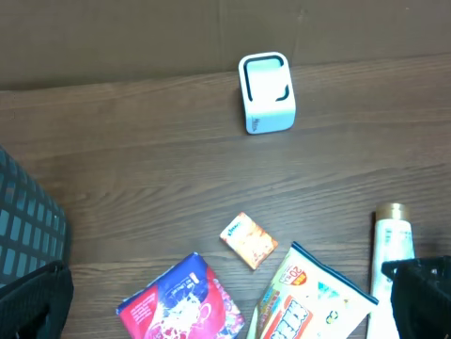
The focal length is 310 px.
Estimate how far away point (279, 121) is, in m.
0.552
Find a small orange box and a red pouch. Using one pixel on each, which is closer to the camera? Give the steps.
Small orange box: at (248, 239), depth: about 46.8 cm
Red pouch: at (183, 301), depth: about 39.8 cm
Depths: 39.8 < 46.8
Closer to the camera: red pouch
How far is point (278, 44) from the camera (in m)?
0.604
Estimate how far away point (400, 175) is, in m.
0.531
